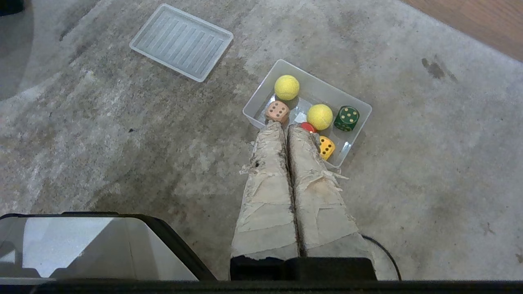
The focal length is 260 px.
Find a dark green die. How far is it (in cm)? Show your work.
Pixel: (347, 116)
Edges: (341, 129), (352, 107)
Size in pixels = sqrt((352 - 341)**2 + (129 - 107)**2) = 25 px
Physical size ~ 6.0 cm
Depth = focal length * physical size / size in pixels = 260 * 6.0 / 25 = 62.4 cm
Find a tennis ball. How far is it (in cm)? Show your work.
Pixel: (287, 84)
Edges: (287, 74), (287, 100)
Size in pixels = 100 - 74 = 26 px
Physical size ~ 6.4 cm
Depth = focal length * physical size / size in pixels = 260 * 6.4 / 26 = 64.0 cm
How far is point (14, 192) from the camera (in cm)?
67.7
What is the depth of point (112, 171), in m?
0.677
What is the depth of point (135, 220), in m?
0.396
